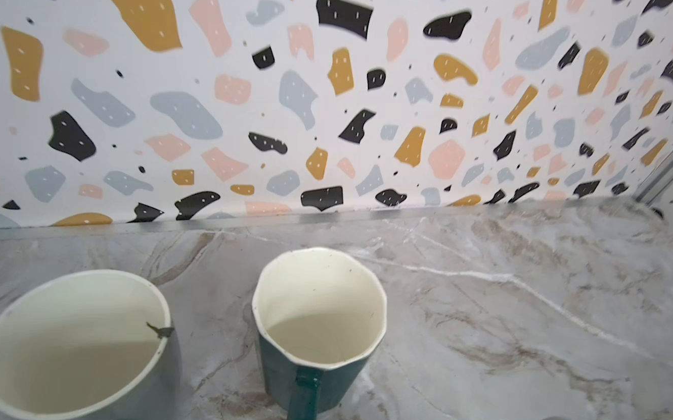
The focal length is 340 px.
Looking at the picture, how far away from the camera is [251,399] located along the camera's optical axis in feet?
0.868

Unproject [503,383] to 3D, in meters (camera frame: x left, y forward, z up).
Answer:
(-0.165, 0.306, -0.160)

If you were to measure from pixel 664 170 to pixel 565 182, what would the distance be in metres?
0.230

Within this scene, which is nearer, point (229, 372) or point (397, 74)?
point (229, 372)

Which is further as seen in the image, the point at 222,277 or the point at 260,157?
the point at 260,157

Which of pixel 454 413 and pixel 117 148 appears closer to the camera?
pixel 454 413

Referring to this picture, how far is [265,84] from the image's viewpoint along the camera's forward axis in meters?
0.349

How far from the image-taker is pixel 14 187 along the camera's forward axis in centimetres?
34.4

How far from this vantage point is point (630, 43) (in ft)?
1.423

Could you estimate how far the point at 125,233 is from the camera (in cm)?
36.4

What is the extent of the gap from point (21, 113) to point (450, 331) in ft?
1.377

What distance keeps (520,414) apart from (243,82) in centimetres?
38.8

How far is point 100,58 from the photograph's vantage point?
0.993 ft

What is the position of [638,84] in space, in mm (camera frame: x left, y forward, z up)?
(-432, 483, 166)

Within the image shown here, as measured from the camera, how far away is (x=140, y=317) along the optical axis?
22.1cm

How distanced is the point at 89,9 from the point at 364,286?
0.273 meters

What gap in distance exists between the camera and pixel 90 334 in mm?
221
